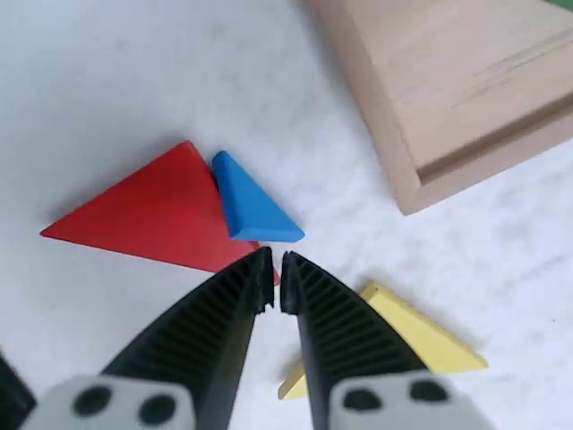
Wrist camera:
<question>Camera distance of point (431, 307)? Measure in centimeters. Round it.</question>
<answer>18 cm.</answer>
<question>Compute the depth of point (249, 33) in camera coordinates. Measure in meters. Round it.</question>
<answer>0.15 m.</answer>
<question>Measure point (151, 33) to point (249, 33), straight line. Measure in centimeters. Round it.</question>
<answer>4 cm.</answer>
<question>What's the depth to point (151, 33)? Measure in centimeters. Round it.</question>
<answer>15 cm.</answer>
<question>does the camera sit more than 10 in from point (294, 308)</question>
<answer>No.</answer>
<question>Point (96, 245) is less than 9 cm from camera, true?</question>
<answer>No.</answer>
